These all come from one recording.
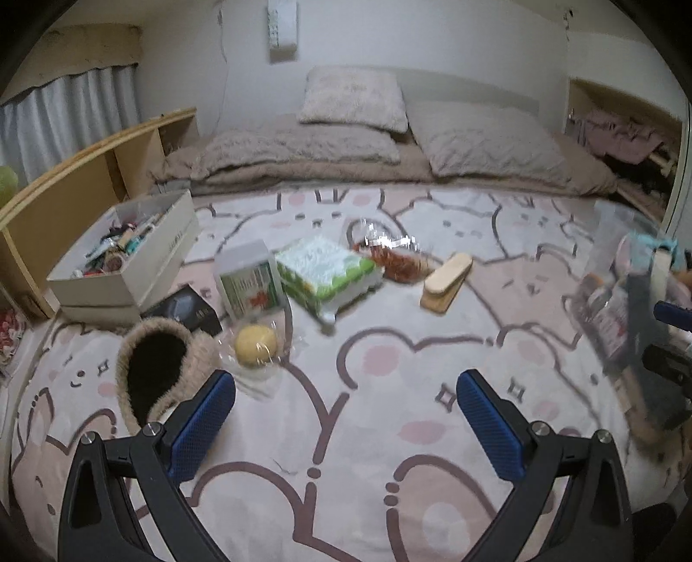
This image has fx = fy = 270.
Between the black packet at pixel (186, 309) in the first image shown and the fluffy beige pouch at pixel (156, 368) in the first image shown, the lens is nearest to the fluffy beige pouch.
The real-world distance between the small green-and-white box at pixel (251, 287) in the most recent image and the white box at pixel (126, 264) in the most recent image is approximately 0.21 meters.
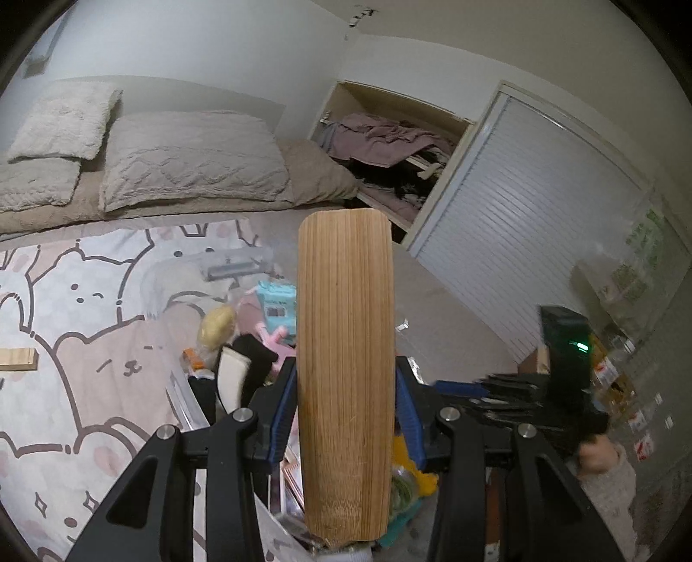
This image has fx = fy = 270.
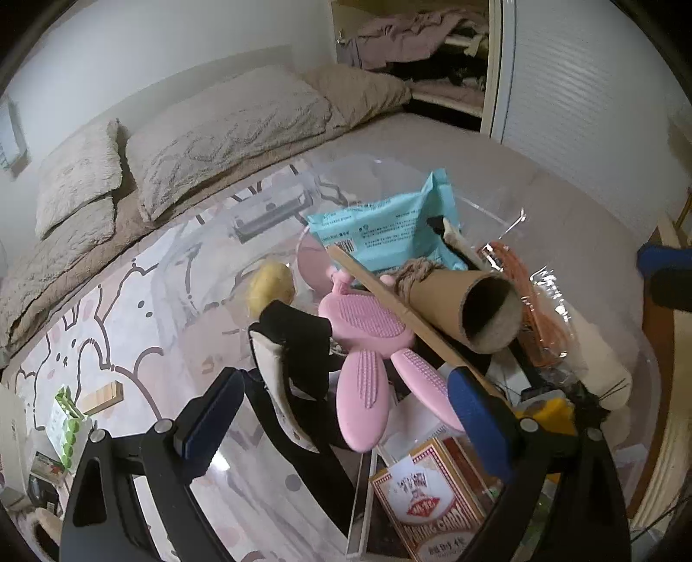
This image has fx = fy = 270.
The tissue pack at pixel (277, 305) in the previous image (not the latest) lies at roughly 0.33 meters from the camera.
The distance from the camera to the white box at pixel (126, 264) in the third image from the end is 0.30 meters.
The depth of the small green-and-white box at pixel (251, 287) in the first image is 0.36 meters.
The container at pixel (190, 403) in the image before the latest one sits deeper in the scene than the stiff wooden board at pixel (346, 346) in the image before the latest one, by 0.06 meters.
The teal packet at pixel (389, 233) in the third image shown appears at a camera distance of 0.23 meters.
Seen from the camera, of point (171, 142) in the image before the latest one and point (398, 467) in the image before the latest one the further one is point (171, 142) in the image before the latest one.
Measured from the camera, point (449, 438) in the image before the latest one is 0.07 meters away.
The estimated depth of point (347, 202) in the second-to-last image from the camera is 1.21 meters.
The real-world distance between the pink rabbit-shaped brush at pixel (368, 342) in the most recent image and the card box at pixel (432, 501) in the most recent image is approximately 0.10 meters.
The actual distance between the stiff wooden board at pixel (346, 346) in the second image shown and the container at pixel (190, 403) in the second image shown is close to 0.14 meters.
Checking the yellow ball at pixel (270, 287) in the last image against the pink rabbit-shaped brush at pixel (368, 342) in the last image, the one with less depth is the pink rabbit-shaped brush.
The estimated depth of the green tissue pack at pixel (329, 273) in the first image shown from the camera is 0.37 meters.
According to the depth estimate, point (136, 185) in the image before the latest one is 0.54 meters from the camera.
